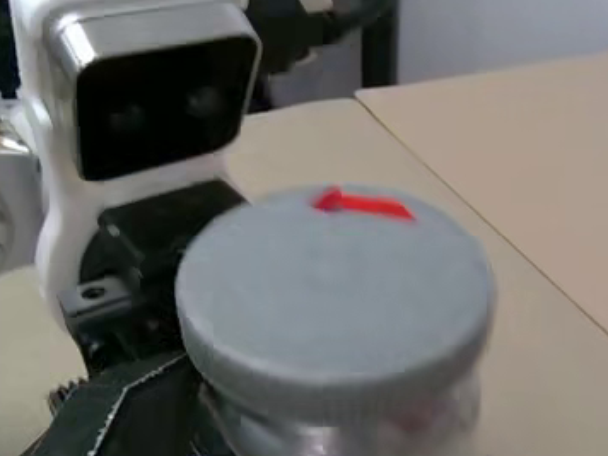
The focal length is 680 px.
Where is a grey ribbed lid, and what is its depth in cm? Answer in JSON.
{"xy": [321, 316], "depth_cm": 9.1}
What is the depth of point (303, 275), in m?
0.097
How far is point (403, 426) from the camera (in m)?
0.092
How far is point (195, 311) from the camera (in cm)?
9.4
